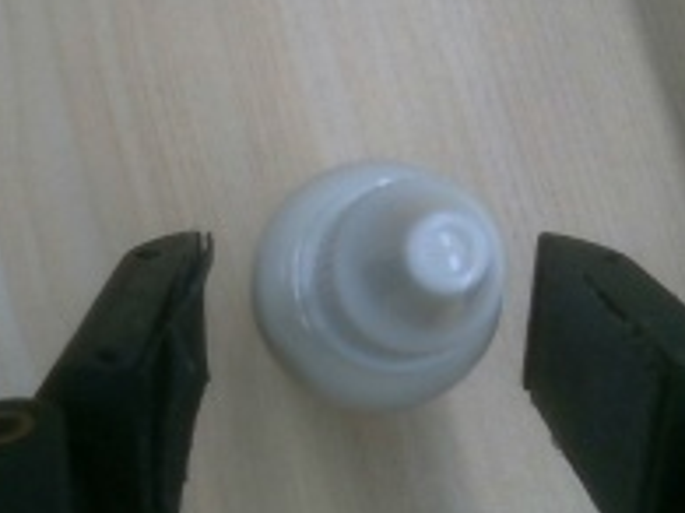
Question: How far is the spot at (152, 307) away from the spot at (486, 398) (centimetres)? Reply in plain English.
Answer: Around 8.1 cm, point to point.

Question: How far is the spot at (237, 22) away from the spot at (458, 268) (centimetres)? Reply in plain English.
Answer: Around 7.0 cm, point to point.

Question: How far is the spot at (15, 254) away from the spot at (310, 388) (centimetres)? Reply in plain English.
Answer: Around 5.9 cm, point to point.

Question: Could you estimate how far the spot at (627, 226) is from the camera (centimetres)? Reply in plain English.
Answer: 14.9 cm.

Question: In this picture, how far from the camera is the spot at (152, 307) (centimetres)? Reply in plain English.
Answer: Approximately 8.1 cm.

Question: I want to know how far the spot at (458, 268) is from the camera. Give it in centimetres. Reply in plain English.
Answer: About 10.7 cm from the camera.

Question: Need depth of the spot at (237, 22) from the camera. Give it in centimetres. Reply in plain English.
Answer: About 14.5 cm.

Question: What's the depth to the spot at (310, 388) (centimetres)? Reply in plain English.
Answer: Roughly 13.5 cm.

